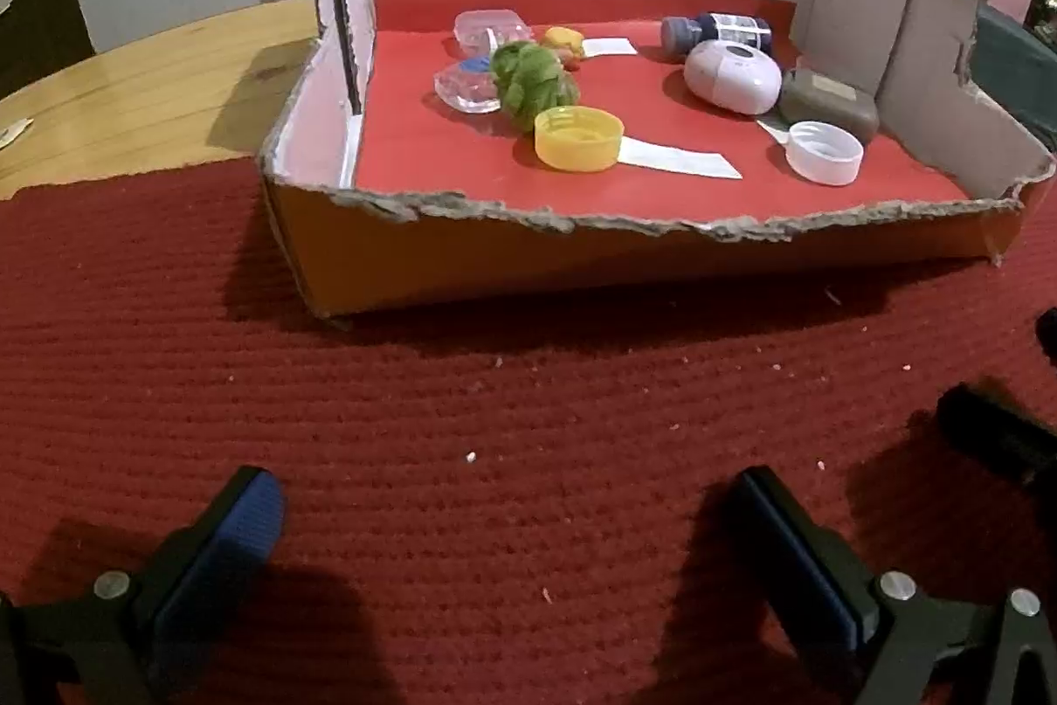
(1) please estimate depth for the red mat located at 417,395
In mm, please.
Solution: Around 126 millimeters
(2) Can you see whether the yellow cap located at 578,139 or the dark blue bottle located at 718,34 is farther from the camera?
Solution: The dark blue bottle
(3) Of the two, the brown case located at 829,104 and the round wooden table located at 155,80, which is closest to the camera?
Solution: The brown case
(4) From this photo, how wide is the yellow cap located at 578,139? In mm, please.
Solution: Around 30 millimeters
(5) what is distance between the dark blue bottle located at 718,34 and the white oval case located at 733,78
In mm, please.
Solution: Around 52 millimeters
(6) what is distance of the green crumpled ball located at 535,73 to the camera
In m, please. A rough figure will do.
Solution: Around 0.18 meters
